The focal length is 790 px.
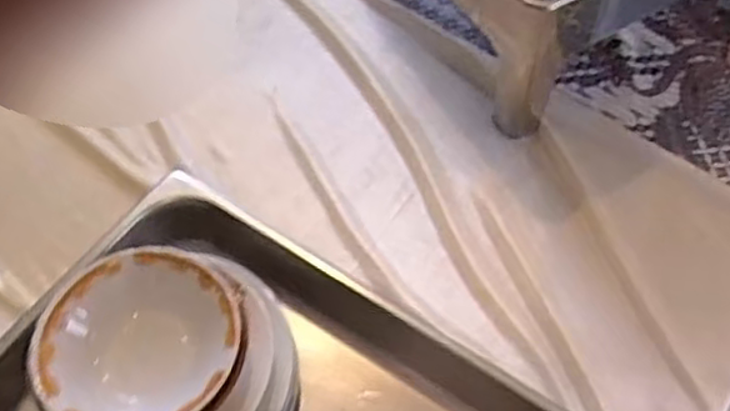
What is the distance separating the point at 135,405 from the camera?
700mm

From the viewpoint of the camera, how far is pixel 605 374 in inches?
30.95

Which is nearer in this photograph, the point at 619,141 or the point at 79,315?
the point at 79,315

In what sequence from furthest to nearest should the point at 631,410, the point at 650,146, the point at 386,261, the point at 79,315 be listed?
the point at 650,146
the point at 386,261
the point at 631,410
the point at 79,315

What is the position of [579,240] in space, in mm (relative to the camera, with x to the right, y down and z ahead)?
(238, 38, 866)

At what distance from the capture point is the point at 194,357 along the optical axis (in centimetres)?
72.8

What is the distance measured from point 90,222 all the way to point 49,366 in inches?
9.05

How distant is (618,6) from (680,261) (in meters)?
0.291

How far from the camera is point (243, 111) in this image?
37.79 inches

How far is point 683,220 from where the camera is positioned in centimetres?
88.1

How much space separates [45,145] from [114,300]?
0.302 metres

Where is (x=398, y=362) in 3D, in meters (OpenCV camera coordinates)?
(0.033, 0.153, 0.778)

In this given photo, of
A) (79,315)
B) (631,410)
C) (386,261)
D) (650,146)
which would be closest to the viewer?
(79,315)

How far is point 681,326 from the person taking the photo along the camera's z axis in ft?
2.685

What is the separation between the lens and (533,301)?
2.722 feet

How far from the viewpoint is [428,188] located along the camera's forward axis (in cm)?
90.7

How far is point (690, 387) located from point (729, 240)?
0.190 meters

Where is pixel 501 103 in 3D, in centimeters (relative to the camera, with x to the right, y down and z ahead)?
(16.7, -12.5, 95.0)

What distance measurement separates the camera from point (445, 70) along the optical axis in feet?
3.306

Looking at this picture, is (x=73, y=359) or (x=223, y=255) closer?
(x=73, y=359)

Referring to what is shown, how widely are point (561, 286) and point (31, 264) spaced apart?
1.844 feet

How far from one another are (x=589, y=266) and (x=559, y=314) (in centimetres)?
6.9
